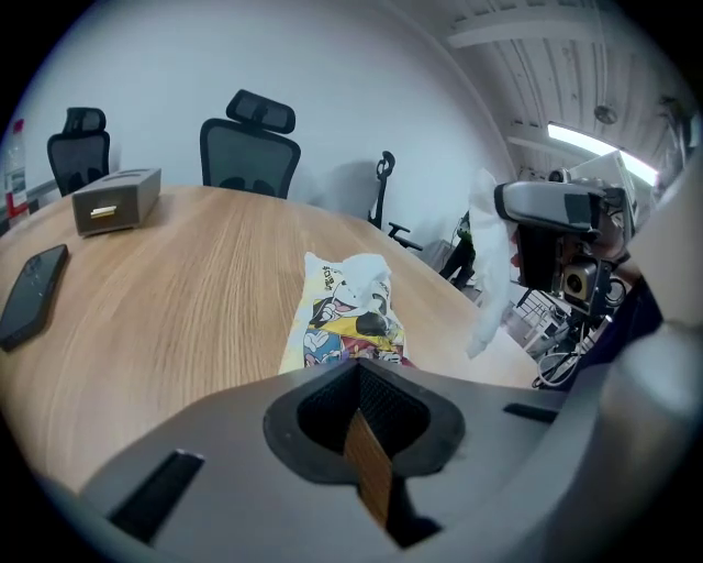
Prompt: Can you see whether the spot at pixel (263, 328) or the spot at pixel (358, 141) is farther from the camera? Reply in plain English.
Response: My answer is the spot at pixel (358, 141).

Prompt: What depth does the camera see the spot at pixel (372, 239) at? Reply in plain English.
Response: That's 50.3 centimetres.

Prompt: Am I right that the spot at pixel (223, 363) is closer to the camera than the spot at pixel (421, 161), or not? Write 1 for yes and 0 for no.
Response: 1

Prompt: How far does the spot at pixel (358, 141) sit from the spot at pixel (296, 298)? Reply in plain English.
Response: They're about 152.4 centimetres apart.

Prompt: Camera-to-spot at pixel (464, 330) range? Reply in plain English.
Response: Depth: 23.6 centimetres.

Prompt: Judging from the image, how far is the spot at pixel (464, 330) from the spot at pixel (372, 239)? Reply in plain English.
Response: That's roughly 35.9 centimetres.

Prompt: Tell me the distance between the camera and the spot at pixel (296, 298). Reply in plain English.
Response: Its depth is about 17.0 centimetres.

